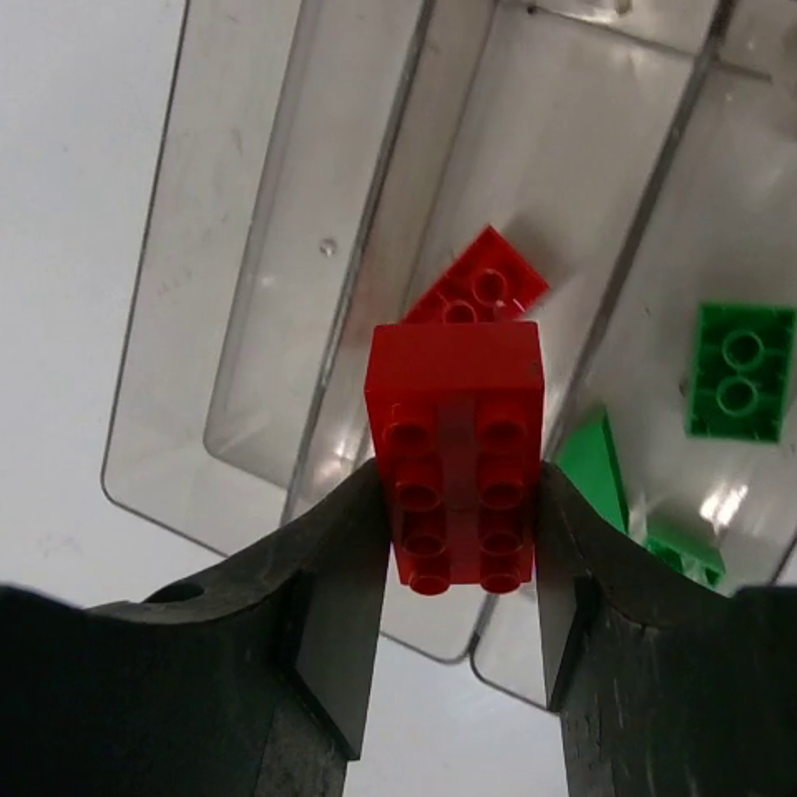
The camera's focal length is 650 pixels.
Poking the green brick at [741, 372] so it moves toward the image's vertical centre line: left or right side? right
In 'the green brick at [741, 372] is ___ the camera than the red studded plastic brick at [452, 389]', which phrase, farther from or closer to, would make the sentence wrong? closer to
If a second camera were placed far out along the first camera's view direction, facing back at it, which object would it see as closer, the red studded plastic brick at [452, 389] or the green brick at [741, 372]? the green brick
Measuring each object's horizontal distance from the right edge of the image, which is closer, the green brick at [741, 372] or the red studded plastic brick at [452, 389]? the green brick
